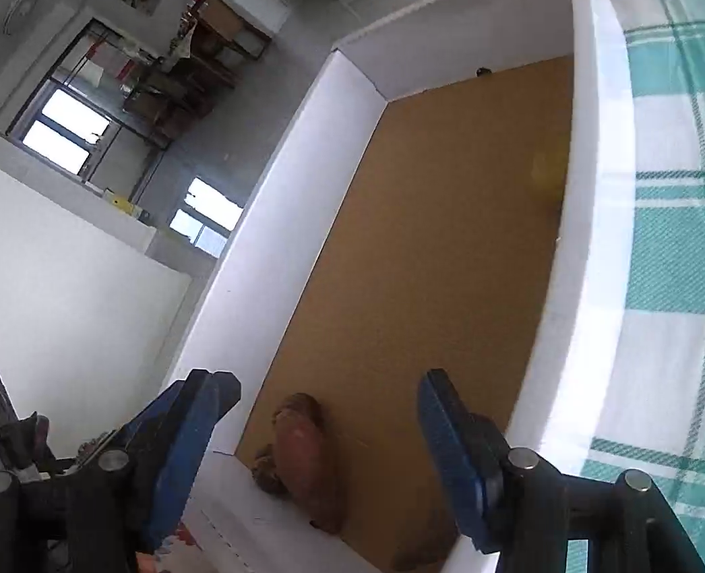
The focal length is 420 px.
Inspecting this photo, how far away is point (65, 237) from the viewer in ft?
4.926

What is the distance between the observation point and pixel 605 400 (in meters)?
0.179

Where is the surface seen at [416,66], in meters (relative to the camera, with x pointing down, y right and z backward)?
(-0.220, 0.068, -0.374)

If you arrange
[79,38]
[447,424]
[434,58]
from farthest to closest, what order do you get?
[79,38]
[434,58]
[447,424]

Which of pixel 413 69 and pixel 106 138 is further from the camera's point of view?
pixel 106 138

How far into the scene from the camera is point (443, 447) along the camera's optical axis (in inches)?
3.69

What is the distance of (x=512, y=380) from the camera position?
216mm

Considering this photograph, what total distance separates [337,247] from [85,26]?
532.2 centimetres

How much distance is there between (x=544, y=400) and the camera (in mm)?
120

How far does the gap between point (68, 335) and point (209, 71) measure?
3.004 meters

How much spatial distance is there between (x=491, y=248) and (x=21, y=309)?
1908 mm

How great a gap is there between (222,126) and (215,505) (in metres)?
3.481

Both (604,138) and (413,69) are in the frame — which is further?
(413,69)

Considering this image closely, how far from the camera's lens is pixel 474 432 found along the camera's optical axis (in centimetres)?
8.9

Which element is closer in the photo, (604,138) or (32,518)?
(32,518)

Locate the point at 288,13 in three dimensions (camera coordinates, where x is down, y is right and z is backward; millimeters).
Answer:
(-2851, -609, -3620)

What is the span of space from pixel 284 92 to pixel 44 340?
212.4 centimetres

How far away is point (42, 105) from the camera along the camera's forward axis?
3.392 metres

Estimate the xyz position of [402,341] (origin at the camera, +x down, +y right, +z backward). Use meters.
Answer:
(0.038, 0.035, -0.283)

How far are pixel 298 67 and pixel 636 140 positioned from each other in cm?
284.1

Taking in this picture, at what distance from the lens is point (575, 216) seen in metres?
0.137

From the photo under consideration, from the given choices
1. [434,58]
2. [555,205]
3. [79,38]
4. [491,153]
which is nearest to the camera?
[555,205]

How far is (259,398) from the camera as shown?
35.7 centimetres
